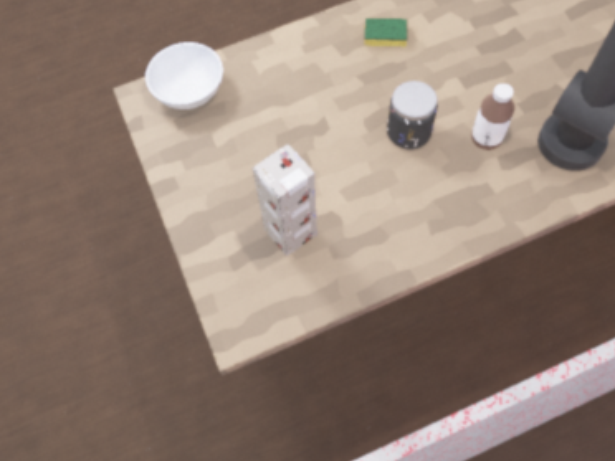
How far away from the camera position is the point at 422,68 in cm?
134.7

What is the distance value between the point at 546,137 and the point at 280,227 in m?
0.522

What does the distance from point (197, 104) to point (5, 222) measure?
1096 mm

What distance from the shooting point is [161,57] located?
131.9 cm

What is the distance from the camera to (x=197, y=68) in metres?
1.351

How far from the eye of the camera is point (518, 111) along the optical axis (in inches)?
51.00

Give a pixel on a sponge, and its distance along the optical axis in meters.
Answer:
[386, 32], 1.359 meters

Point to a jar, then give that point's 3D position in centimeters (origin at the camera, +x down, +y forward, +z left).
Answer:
(412,114), at (-20.2, 117.0, -18.2)

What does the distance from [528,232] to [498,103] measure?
23.0cm

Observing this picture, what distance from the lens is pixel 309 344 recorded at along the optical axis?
73.71 inches

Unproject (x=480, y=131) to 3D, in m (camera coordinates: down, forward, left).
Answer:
(-0.181, 1.224, -0.312)

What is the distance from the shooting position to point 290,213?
1.053 m

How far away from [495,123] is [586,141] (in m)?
0.161

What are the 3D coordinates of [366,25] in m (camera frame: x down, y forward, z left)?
(-0.423, 1.369, -0.120)

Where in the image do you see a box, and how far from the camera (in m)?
(286, 199), 1.005 m

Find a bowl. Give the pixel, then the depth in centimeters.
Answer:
(184, 75), 135.3 centimeters

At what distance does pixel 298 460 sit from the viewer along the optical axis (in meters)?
1.745

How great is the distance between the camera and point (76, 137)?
2193 mm
